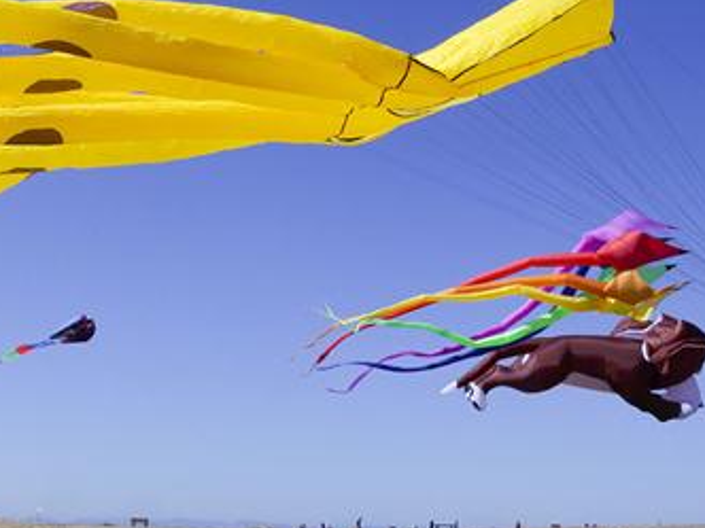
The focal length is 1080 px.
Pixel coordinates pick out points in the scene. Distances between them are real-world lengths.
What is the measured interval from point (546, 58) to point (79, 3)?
2540 millimetres

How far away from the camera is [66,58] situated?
17.9 ft

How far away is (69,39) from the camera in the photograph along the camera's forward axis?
506cm

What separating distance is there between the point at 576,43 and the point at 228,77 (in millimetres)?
2007

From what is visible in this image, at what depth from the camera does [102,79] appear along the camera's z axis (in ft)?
18.1

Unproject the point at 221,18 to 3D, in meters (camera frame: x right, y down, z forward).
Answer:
(-0.68, -1.27, 5.55)

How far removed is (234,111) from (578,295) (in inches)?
142

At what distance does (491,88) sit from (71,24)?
92.2 inches

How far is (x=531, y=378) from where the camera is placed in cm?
864

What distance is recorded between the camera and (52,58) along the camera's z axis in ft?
18.0

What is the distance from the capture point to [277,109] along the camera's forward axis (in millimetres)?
5909

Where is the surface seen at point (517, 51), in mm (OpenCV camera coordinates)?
(852, -1132, 5997)

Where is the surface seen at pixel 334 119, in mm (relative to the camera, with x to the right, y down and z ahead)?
(-115, -794, 6009)

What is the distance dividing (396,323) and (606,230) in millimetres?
1924

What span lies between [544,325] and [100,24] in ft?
16.6

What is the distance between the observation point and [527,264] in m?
8.41

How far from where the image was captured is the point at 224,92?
5584 mm

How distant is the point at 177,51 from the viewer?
529 cm
